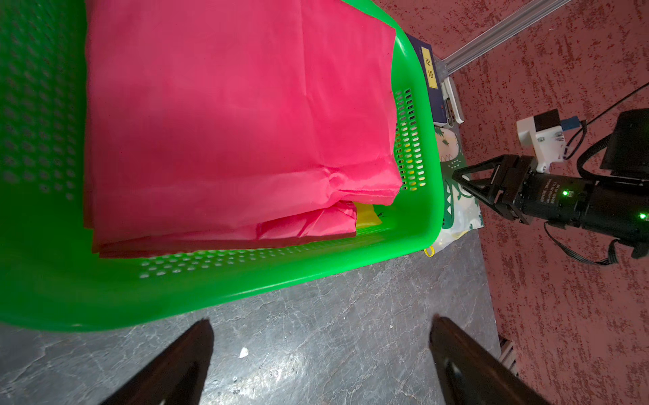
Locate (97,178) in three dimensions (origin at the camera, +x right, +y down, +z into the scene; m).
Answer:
(-0.120, -0.011, 0.121)

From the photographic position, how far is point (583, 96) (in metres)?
0.478

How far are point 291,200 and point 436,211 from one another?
199 mm

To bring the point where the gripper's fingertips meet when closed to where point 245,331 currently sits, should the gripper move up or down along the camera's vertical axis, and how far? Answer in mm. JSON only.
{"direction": "down", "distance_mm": 68}

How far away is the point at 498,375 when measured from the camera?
64 mm

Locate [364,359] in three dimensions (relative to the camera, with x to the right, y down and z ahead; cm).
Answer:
(5.6, 19.6, 30.0)

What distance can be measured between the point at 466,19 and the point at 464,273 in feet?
1.830

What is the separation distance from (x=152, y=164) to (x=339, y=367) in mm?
281

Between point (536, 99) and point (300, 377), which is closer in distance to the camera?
point (300, 377)

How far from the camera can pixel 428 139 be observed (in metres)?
0.299

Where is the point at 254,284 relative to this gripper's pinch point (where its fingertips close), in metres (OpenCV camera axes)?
(-0.040, -0.004, 0.041)

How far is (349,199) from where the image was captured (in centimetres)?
22.2

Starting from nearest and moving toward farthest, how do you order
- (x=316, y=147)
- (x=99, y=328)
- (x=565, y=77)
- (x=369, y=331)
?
1. (x=99, y=328)
2. (x=316, y=147)
3. (x=369, y=331)
4. (x=565, y=77)

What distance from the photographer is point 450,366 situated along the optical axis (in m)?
0.083

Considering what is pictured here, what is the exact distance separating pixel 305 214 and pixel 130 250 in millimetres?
116

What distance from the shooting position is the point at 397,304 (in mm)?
356

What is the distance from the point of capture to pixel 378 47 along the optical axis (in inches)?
10.04

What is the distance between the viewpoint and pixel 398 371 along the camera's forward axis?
0.332 metres

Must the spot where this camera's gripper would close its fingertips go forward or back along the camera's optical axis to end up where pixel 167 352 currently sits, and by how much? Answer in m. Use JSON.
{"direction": "back", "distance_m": 0.021}

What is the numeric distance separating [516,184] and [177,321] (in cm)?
41.9

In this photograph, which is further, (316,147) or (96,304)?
(316,147)

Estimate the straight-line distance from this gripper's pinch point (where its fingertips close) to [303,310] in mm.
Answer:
179

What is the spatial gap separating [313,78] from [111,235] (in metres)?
0.178

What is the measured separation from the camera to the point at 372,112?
0.801 feet

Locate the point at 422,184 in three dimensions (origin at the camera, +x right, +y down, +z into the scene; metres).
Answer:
(0.133, -0.020, 0.303)

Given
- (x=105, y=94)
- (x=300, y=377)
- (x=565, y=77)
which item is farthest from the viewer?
(x=565, y=77)

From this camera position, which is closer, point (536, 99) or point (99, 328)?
point (99, 328)
